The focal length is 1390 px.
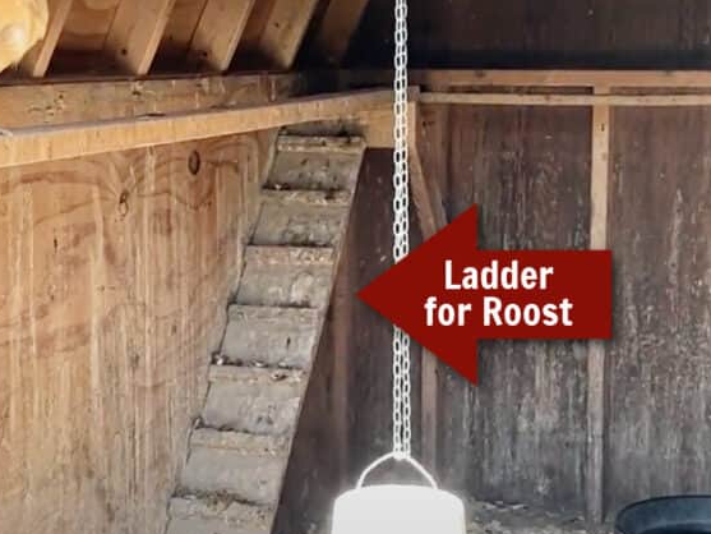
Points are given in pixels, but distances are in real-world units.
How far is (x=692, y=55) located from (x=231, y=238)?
5.03 ft

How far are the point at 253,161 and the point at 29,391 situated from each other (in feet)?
3.93

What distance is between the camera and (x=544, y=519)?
452 cm

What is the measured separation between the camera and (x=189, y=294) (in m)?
3.52

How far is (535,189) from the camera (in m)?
4.42

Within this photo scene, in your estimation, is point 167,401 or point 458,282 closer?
point 167,401

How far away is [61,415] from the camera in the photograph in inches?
116

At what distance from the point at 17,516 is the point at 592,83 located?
85.9 inches

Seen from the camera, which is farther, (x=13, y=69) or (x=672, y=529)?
(x=672, y=529)

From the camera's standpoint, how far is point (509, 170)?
4.43 meters

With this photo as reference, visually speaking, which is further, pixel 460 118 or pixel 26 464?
pixel 460 118

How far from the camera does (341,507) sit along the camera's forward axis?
1400 mm

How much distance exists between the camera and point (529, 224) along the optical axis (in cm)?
444

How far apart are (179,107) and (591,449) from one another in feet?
6.52

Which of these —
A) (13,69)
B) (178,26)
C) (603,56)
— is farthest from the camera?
(603,56)

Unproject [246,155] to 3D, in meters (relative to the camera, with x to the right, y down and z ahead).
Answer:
(-0.30, -0.30, 3.78)

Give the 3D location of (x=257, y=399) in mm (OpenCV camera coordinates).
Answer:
(-252, 338, 3580)

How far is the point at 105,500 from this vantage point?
3.17 m

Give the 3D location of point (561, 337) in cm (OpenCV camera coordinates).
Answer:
(65, 22, 447)

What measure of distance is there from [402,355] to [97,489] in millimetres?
1369

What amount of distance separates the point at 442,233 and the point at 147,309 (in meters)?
1.40

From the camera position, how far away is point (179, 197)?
342cm

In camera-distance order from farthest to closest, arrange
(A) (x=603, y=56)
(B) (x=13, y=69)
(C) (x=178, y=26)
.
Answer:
(A) (x=603, y=56) > (C) (x=178, y=26) > (B) (x=13, y=69)
